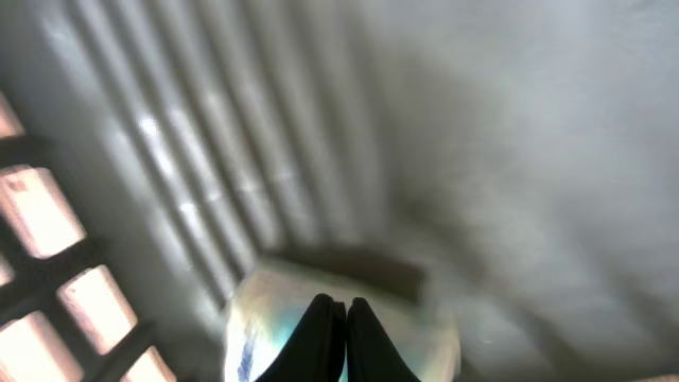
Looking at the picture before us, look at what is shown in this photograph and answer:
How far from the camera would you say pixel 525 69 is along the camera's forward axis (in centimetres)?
10.3

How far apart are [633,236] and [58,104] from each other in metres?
0.200

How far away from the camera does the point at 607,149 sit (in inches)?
4.28

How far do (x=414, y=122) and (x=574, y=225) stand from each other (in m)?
0.066

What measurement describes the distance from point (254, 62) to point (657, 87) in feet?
0.402

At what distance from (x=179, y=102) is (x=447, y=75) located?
0.282 ft

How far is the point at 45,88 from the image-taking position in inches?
4.44

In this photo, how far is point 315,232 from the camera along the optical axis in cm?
12.4

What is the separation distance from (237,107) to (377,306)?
8.4cm

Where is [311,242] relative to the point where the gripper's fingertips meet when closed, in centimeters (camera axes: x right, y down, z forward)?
(-1.0, -1.5, 3.0)

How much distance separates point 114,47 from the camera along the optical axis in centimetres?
10.8

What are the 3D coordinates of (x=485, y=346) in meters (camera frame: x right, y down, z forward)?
(0.056, 0.060, 0.132)

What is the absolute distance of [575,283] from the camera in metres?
0.123

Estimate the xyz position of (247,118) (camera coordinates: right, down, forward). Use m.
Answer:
(-0.031, -0.024, 0.113)

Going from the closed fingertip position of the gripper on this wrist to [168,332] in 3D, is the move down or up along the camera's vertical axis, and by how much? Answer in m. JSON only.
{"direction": "down", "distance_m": 0.023}

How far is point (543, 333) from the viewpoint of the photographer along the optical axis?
0.422 ft

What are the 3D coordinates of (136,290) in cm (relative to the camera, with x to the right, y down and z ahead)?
(-8.0, 3.8, 13.3)

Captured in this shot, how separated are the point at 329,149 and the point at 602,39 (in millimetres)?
87

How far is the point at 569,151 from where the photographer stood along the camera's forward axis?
110mm

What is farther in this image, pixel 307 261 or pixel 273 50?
pixel 307 261

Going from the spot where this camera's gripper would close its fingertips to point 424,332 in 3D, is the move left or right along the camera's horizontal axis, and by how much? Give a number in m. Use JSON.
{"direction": "right", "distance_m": 0.031}

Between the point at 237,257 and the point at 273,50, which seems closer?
the point at 273,50

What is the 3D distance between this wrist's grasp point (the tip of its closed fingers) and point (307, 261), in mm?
35

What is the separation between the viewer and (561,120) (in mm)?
107
